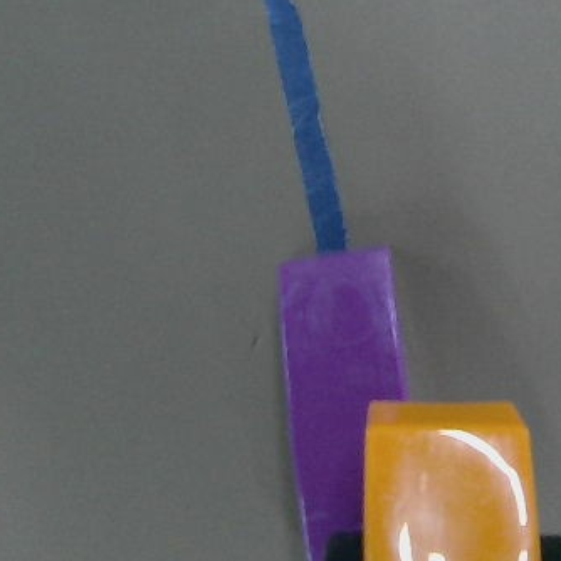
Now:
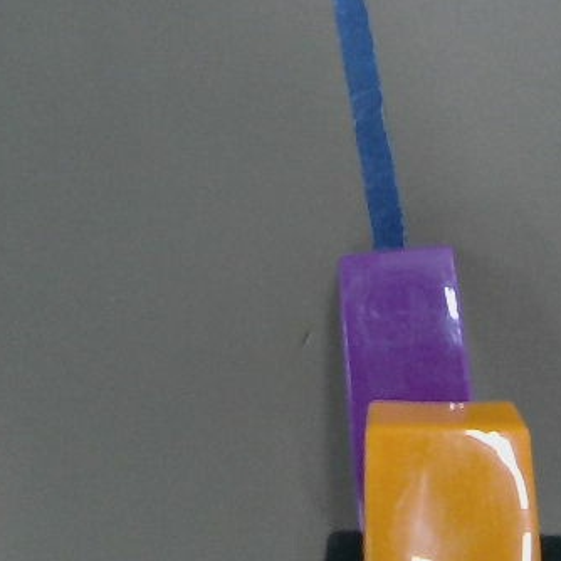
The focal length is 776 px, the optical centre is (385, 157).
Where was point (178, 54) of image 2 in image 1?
[118, 71]
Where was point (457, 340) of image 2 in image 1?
[396, 341]
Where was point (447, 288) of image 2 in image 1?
[386, 290]
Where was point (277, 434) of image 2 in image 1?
[232, 436]
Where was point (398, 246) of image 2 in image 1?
[341, 249]
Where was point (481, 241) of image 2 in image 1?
[421, 240]
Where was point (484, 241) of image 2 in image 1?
[424, 240]
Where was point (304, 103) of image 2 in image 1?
[243, 113]
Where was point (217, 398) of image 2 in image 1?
[172, 405]
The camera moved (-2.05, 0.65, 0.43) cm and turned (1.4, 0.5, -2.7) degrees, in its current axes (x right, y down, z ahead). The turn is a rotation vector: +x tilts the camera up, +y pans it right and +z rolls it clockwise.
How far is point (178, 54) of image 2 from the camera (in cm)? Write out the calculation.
Same point in image 1: (118, 71)
Lens distortion: small
With the camera's turn undone = (118, 71) rotated by (-1.4, -0.5, 2.7) degrees = (115, 77)
Shift in x = 115 - 178 = -63 px
Pixels from centre = 115 - 385 = -270 px
Depth = (focal length * move right - pixels from centre * move ahead) / shift = (776 * (-2.05) - (-270) * 0.43) / (-63) = (-1590.8 - (-116.1)) / (-63) = -1474.7 / (-63) = 23.4 cm
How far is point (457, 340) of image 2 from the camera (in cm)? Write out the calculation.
Same point in image 1: (396, 341)
Lens distortion: small
With the camera's turn undone = (396, 341) rotated by (-1.4, -0.5, 2.7) degrees = (380, 361)
Shift in x = 380 - 457 = -77 px
Pixels from centre = 380 - 385 = -5 px
Depth = (focal length * move right - pixels from centre * move ahead) / shift = (776 * (-2.05) - (-5) * 0.43) / (-77) = (-1590.8 - (-2.15)) / (-77) = -1588.65 / (-77) = 20.6 cm
